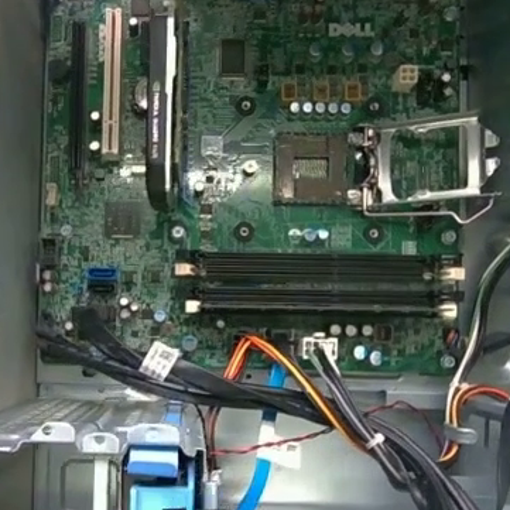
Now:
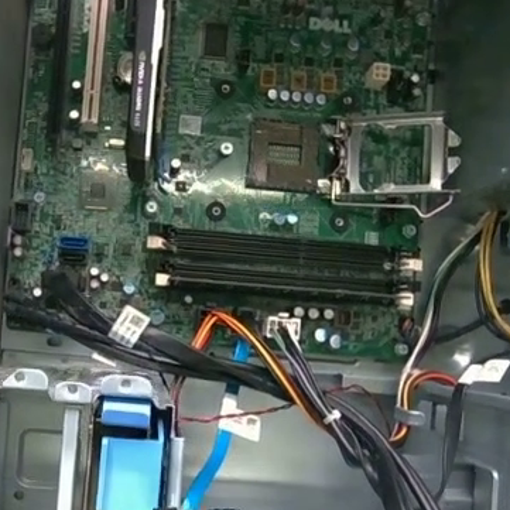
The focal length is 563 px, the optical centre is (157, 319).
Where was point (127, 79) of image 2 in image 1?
[145, 107]
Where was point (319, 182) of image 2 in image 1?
[350, 194]
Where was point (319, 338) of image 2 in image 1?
[359, 355]
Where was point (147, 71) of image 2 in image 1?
[162, 101]
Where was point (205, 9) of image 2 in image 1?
[220, 26]
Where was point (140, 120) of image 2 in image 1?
[158, 151]
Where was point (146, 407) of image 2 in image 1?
[173, 455]
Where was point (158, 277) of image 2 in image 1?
[189, 304]
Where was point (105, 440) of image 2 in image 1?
[133, 489]
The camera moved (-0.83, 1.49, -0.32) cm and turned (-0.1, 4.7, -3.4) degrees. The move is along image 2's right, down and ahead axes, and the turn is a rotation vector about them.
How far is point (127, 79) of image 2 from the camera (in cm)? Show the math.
In image 1: (145, 107)
Lens distortion: small
Corrected for the turn = (145, 107) rotated by (0.1, -4.7, 3.4) degrees = (111, 103)
Shift in y = 103 − 79 = 24 px
Pixels from centre = 103 − 319 = -216 px
Depth = (focal length × move down − pixels from centre × move ahead) / shift = (563 × 1.49 − (-216) × (-0.32)) / 24 = (838.87 − 69.12) / 24 = 769.75 / 24 = 32.1 cm
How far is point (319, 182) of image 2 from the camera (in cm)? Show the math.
In image 1: (350, 194)
Lens distortion: small
Corrected for the turn = (350, 194) rotated by (0.1, -4.7, 3.4) degrees = (307, 206)
Shift in y = 206 − 182 = 24 px
Pixels from centre = 206 − 319 = -113 px
Depth = (focal length × move down − pixels from centre × move ahead) / shift = (563 × 1.49 − (-113) × (-0.32)) / 24 = (838.87 − 36.16) / 24 = 802.71 / 24 = 33.4 cm
